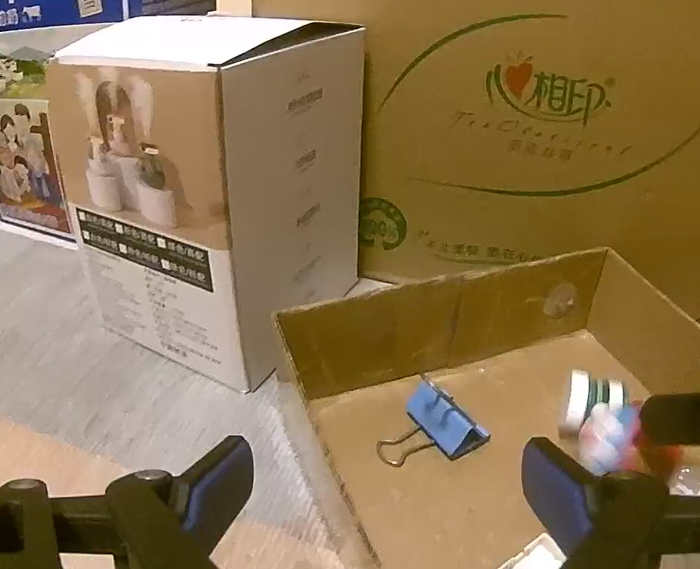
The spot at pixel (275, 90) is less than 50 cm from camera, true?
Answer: yep
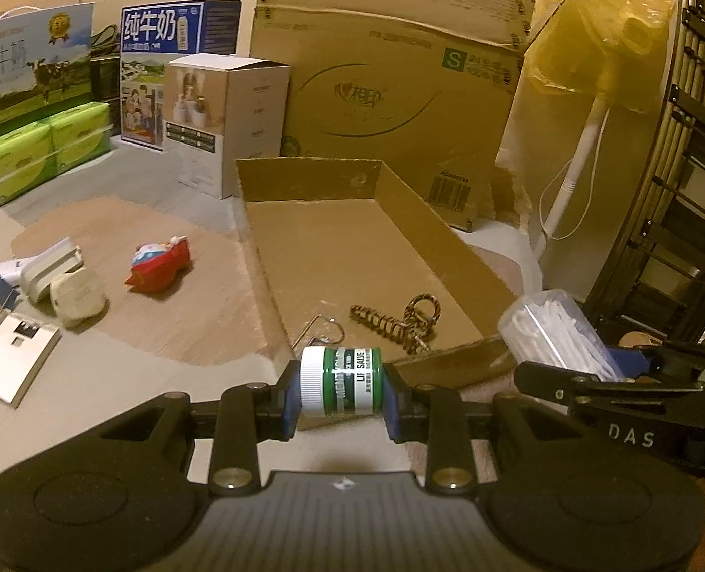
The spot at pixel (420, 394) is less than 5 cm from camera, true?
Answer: nope
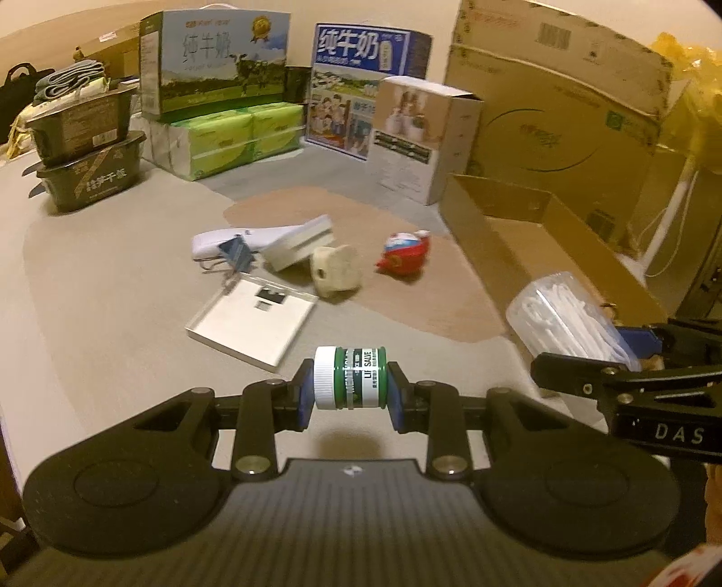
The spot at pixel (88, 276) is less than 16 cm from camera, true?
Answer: nope
